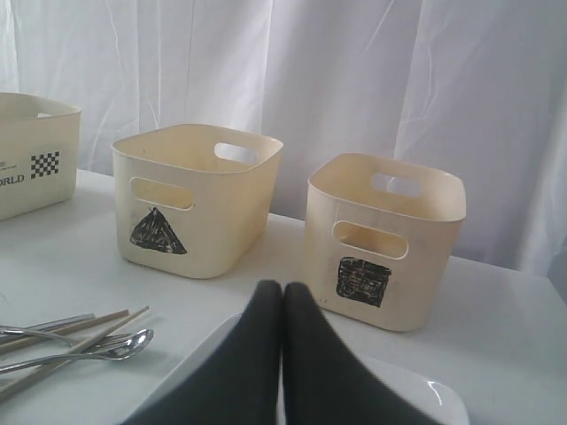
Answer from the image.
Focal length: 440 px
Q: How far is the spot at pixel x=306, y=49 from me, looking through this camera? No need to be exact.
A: Around 74 centimetres.
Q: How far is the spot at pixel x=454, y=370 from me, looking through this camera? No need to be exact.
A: Around 45 centimetres.
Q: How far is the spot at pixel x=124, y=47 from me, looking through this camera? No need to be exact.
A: Around 85 centimetres.
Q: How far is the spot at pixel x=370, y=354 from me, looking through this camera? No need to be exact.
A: Around 46 centimetres.
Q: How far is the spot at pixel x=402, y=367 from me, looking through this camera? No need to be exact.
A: Around 45 centimetres.
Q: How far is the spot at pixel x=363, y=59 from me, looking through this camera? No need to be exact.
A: Around 72 centimetres.
